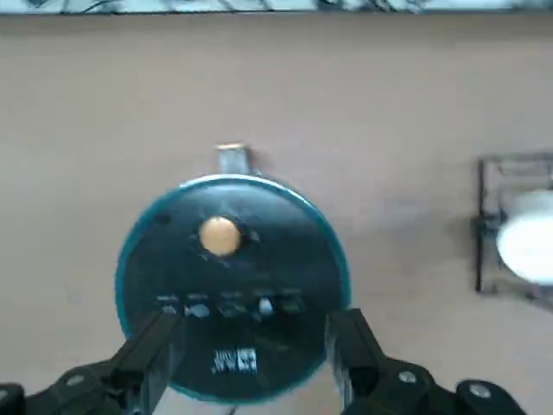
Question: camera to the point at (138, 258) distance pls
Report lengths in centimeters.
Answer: 29.3 centimeters

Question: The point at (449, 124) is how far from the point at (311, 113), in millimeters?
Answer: 225 millimeters

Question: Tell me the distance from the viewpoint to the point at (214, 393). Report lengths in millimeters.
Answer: 300 millimeters

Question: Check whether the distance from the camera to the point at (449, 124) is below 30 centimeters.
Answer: no

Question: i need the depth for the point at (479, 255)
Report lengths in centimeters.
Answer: 54.6 centimeters

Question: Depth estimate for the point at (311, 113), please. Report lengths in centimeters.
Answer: 54.3 centimeters

